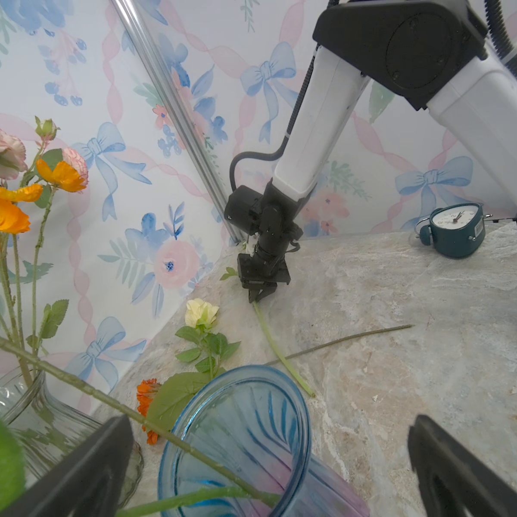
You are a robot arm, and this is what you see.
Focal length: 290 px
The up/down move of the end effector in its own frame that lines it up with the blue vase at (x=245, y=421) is 4.2 inches down.
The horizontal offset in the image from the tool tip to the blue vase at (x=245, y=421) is 0.7 inches left.
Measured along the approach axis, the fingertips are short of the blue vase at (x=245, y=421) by 3.2 inches.
